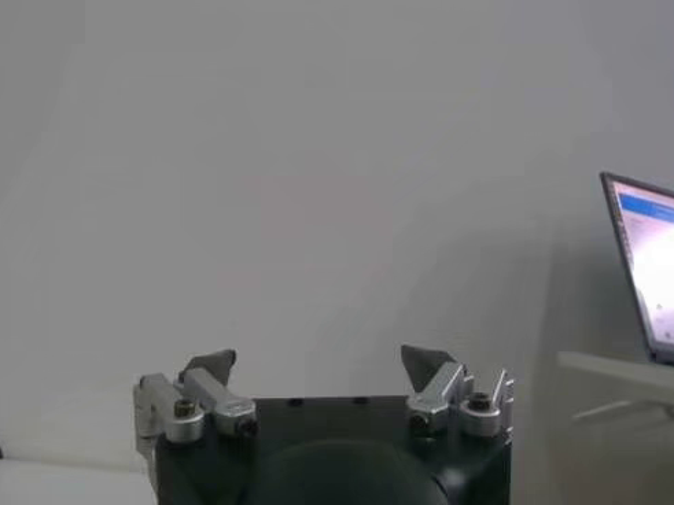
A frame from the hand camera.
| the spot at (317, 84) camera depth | 23.5 in |
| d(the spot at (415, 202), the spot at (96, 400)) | 18.2 in |
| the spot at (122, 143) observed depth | 20.4 in |
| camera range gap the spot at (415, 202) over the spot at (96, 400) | 5.5 in |
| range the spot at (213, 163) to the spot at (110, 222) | 5.5 in |
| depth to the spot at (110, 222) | 19.9 in |
